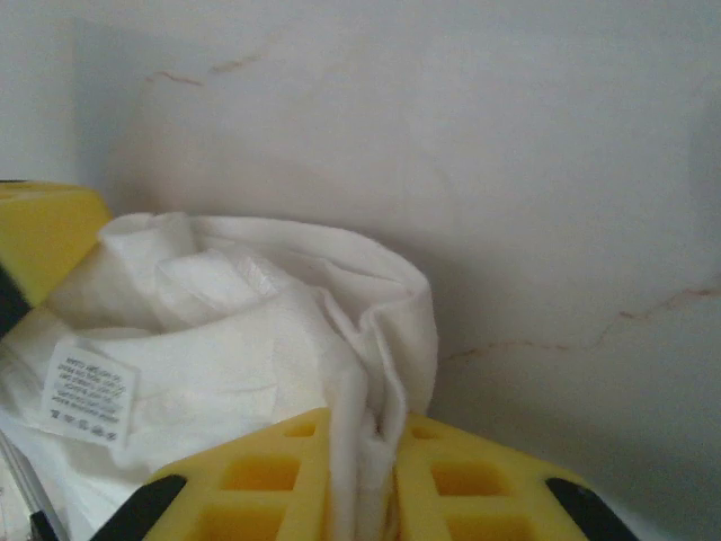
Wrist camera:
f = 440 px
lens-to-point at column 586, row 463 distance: 3.3 inches
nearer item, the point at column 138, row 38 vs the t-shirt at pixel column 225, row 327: the t-shirt at pixel column 225, row 327
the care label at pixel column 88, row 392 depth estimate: 5.3 inches
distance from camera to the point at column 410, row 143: 3.8 inches
